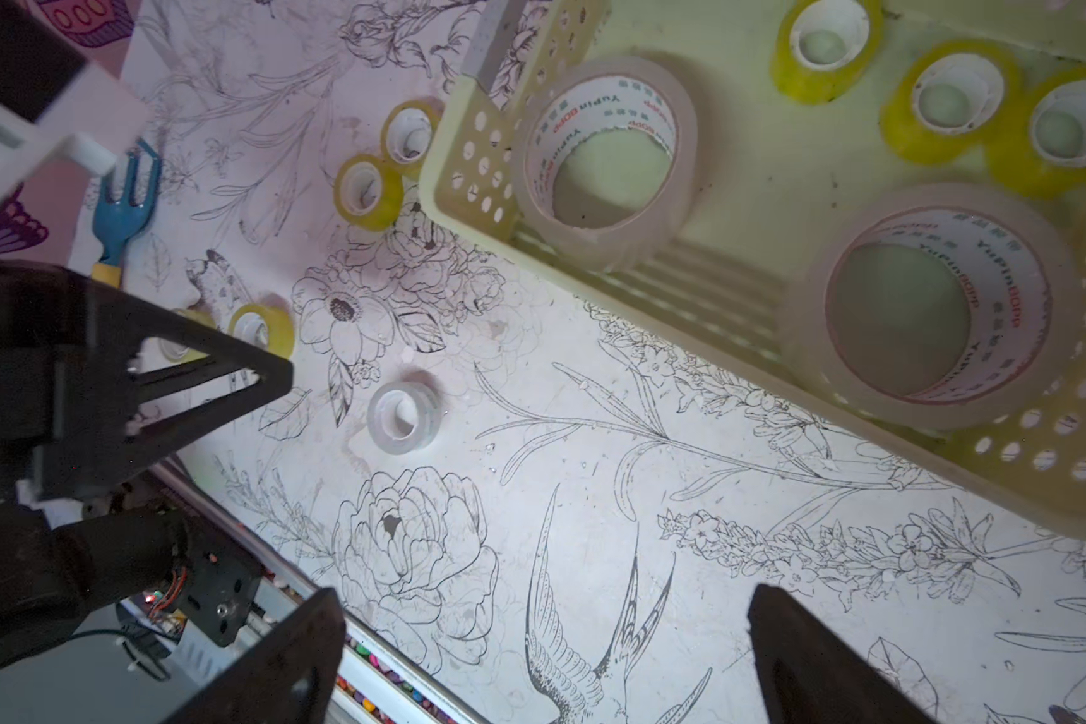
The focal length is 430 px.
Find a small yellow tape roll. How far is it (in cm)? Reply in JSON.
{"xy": [367, 187], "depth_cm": 31.0}
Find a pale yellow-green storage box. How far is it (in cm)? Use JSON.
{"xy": [793, 164], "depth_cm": 23.5}
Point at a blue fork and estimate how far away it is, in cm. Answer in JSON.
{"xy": [119, 219], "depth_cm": 38.4}
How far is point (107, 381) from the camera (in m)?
0.14
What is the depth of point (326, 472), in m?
0.33
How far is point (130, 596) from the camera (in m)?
0.35
